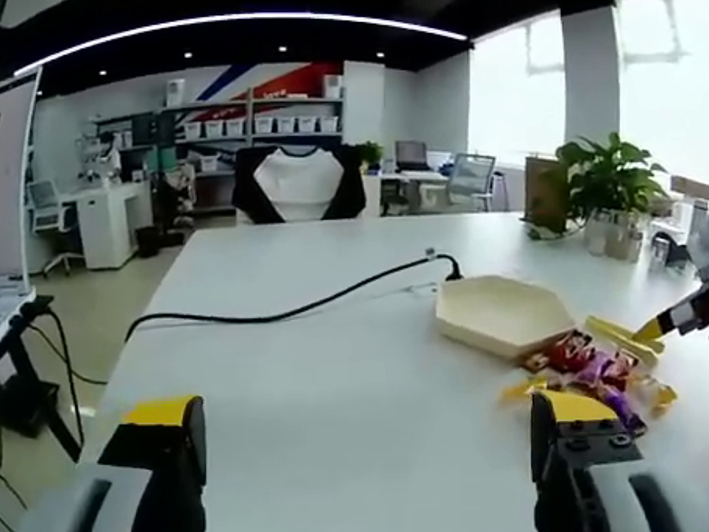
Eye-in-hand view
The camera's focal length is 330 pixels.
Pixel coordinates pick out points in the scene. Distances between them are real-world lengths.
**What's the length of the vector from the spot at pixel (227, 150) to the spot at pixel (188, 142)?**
0.63 metres

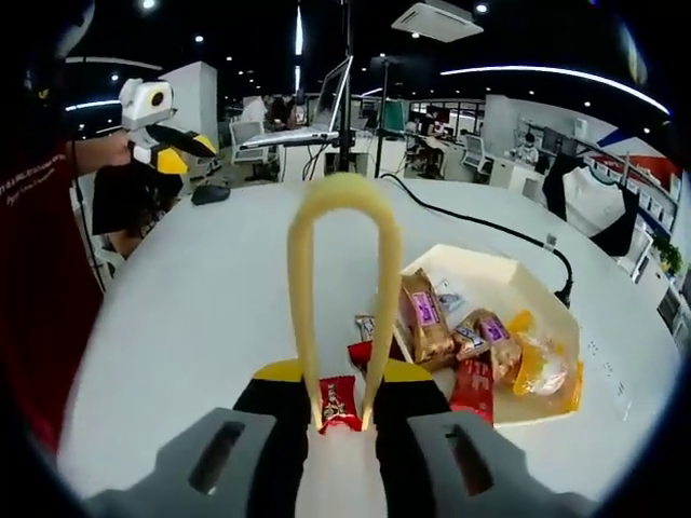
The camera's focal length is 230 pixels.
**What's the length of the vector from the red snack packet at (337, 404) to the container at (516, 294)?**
0.23 metres

